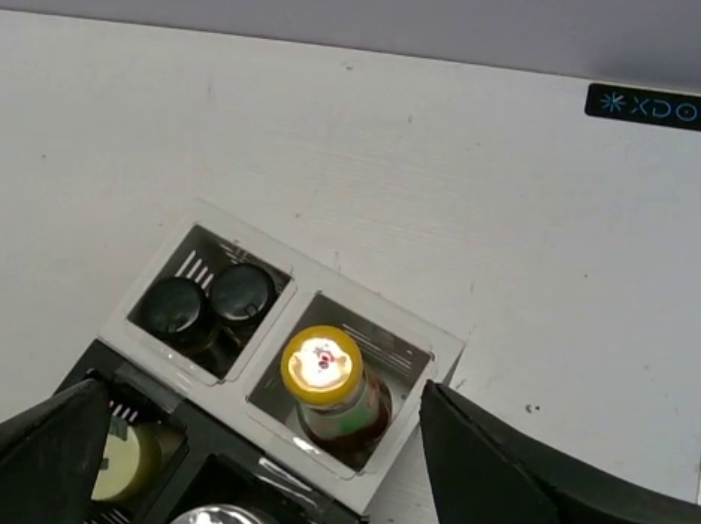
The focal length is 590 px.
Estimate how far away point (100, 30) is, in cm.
60.8
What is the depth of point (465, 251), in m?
0.469
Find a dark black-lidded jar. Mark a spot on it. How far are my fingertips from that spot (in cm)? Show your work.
Where the fingertips would meet: at (264, 395), depth: about 14.9 cm
Dark black-lidded jar: at (244, 291), depth: about 34.5 cm
Forward = object depth - fingertip depth = 34.5 - 14.9 = 19.6 cm
Right of the fingertips: about -2.0 cm
Down from the fingertips: about -3.9 cm
Distance = sqrt(forward^2 + right^2 + down^2) = sqrt(19.6^2 + (-2.0)^2 + (-3.9)^2) = 20.1 cm
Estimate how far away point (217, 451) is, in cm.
32.0
